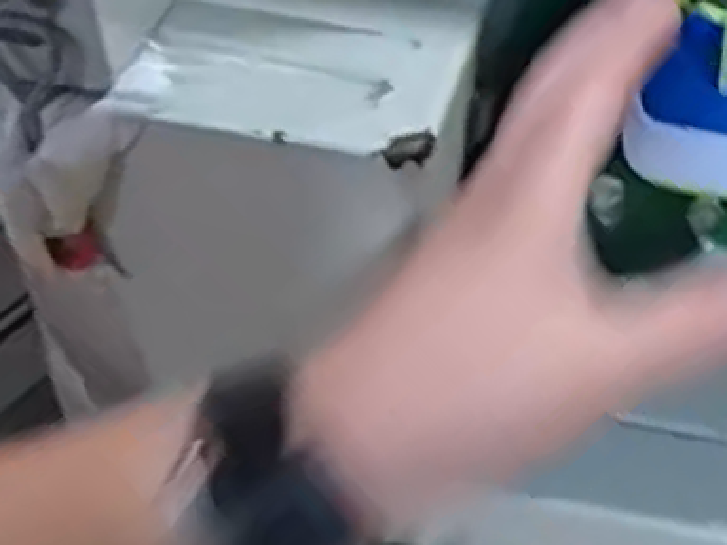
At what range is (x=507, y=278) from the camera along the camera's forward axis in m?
0.316

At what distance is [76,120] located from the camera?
15.46 inches

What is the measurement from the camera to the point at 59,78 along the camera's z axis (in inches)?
15.22

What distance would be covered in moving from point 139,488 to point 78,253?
5.53 inches

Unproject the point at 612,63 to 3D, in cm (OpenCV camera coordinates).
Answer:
(7.0, -5.9, 34.1)

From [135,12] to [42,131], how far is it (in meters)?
0.052

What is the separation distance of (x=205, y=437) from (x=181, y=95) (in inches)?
4.96

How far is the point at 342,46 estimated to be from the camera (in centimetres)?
40.6

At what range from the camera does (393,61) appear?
0.403 m

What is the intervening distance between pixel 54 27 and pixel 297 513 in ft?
0.533

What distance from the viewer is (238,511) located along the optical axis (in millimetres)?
312

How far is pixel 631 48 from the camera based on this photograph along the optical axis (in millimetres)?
343

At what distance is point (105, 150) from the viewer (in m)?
0.395

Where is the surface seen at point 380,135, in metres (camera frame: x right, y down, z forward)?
(0.006, -0.042, 0.379)

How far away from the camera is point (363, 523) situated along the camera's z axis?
1.045ft

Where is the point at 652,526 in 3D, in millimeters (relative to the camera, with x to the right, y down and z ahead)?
(113, 99, 473)
